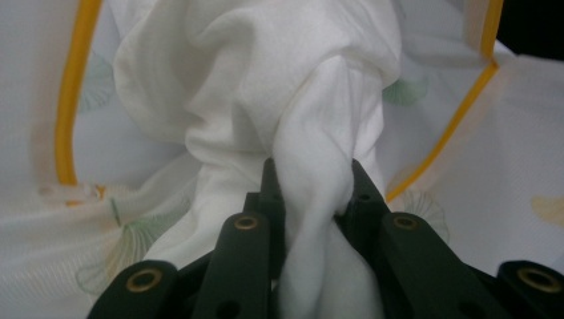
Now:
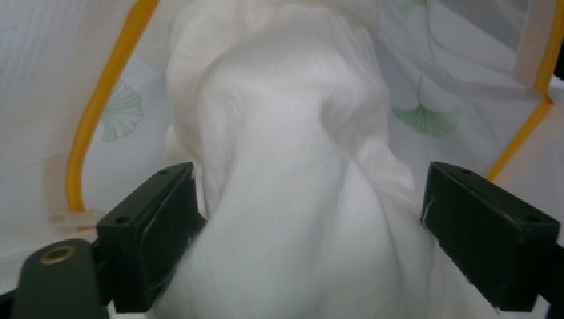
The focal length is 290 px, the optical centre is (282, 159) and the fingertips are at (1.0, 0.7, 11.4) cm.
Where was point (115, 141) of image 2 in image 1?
[89, 112]
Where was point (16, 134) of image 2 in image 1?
out of view
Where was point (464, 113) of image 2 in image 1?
[431, 82]
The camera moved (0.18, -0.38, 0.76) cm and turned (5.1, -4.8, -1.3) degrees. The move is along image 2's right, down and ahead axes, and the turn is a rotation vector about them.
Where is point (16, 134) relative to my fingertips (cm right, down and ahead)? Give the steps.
Same point in image 1: out of view, so can't triangulate
Depth ~ 17.6 cm
Right of the camera ~ -16.3 cm
Down from the camera ~ -1.5 cm
Offset = (right, down, depth) - fingertips = (-16.3, -1.5, 17.6) - (1.0, 0.7, 11.4) = (-17.3, -2.2, 6.2) cm
Is that point where the fingertips would close? no
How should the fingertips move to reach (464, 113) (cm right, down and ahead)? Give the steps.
Same point in image 1: (431, 82)
Lens distortion: small
With the camera's turn undone = (431, 82) rotated by (-5.1, 4.8, 1.3) degrees = (461, 110)
Disparity in x = 461 - 464 = -3 px, too small to triangulate
Depth ~ 24.6 cm
Right of the camera ~ 15.7 cm
Down from the camera ~ -4.0 cm
Offset = (right, down, depth) - fingertips = (15.7, -4.0, 24.6) - (1.0, 0.7, 11.4) = (14.7, -4.7, 13.2) cm
Is that point where the fingertips would close? no
